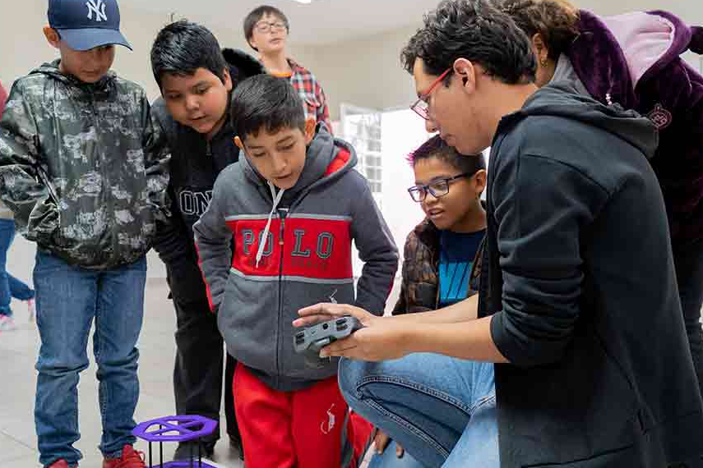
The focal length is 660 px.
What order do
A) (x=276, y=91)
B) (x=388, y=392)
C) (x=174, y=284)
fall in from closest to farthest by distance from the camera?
(x=388, y=392) → (x=276, y=91) → (x=174, y=284)

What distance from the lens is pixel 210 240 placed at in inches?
62.5

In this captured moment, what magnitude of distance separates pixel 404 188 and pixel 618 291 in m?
6.82

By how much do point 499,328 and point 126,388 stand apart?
3.64 feet

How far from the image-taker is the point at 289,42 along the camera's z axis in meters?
7.82

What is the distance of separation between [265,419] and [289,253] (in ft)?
1.26

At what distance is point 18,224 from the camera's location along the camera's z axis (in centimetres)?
150

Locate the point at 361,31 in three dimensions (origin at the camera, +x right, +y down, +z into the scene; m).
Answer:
(0.11, -2.31, 7.50)

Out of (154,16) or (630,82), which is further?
(154,16)

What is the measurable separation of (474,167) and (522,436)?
80 centimetres

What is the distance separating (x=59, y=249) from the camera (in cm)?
152

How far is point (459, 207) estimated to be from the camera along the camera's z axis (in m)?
1.51

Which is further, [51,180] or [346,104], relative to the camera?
[346,104]

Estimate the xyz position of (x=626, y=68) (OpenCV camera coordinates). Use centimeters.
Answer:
(54, -33, 130)

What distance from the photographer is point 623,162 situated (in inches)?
32.3

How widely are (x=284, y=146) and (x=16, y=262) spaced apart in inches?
190

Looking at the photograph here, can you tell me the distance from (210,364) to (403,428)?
0.79 metres

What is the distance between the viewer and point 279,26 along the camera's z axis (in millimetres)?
3154

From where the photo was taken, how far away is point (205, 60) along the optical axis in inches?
63.8

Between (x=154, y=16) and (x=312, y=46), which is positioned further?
(x=312, y=46)

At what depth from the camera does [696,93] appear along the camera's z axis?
133 cm

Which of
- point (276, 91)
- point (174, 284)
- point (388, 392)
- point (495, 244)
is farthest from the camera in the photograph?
point (174, 284)

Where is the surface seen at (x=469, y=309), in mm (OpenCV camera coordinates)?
(205, 132, 1147)
